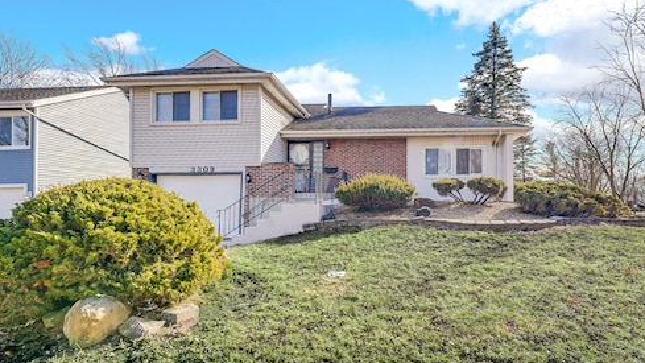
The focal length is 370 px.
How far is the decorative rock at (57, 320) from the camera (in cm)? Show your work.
Edges: (41, 319), (69, 309)
True size ≈ 33.4 cm
Size in pixels = √((69 - 41)² + (319 - 309)²) = 30 px
Depth = focal length × true size / size in pixels = 370 × 33.4 / 30 = 411.9 cm
